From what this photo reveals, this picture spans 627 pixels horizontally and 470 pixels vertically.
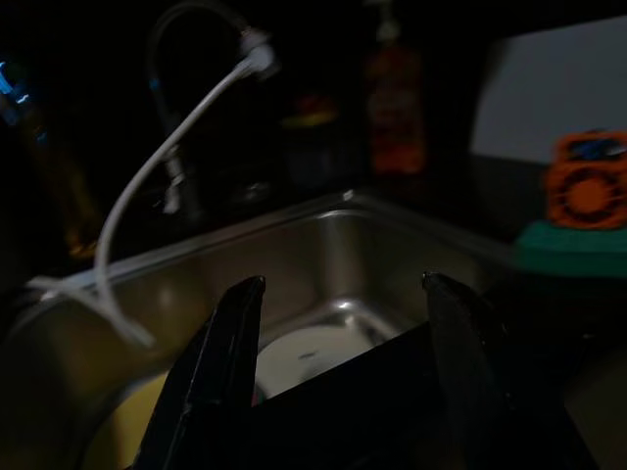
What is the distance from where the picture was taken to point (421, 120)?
64.6cm

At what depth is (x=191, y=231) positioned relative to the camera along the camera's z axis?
61.6 centimetres

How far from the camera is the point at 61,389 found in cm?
50.8

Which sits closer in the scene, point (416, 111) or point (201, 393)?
point (201, 393)

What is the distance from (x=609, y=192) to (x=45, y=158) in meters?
0.642

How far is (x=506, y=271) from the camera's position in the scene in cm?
40.4

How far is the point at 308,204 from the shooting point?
666 mm

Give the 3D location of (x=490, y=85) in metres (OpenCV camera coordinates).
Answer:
(0.296, -0.236, 0.671)

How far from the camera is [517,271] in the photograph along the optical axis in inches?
14.37

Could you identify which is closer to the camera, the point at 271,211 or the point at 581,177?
the point at 581,177

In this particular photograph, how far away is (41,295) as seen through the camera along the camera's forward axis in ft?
1.724

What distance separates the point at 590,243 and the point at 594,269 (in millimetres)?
24

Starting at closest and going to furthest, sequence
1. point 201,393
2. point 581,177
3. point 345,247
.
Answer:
point 201,393 → point 581,177 → point 345,247

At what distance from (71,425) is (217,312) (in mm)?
569

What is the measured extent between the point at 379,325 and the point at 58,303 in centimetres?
45.6

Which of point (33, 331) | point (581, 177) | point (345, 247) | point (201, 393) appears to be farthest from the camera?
point (345, 247)

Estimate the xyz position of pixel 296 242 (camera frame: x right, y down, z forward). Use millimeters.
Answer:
(-31, 28, 653)

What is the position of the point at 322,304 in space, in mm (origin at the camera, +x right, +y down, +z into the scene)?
(13, 136, 683)

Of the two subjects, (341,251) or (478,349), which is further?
(341,251)

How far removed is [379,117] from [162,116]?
1.094 feet

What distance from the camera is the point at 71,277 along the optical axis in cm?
54.8

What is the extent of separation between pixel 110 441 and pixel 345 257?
421 millimetres

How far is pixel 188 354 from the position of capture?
77 mm
